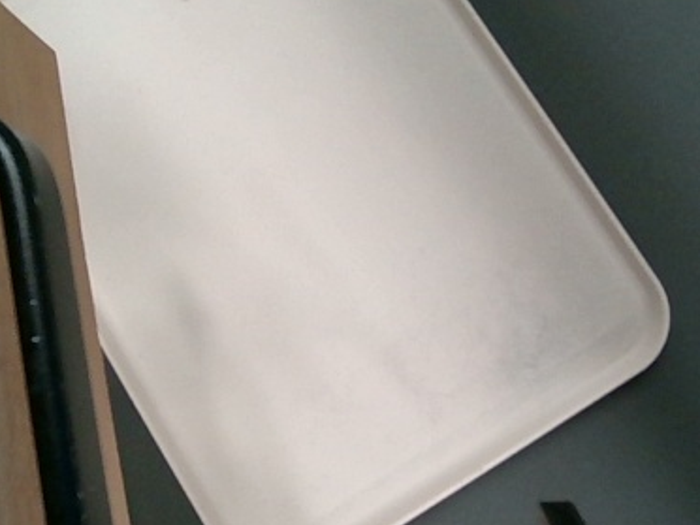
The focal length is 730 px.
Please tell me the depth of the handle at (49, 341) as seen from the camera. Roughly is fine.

Roughly 12 cm.

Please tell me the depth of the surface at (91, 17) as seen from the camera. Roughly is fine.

Roughly 42 cm.

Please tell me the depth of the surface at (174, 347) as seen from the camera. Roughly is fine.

Roughly 40 cm.

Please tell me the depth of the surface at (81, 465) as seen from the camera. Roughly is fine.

Roughly 12 cm.

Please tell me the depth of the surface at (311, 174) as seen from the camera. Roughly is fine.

Roughly 41 cm.

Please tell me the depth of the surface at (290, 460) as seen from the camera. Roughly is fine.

Roughly 39 cm.

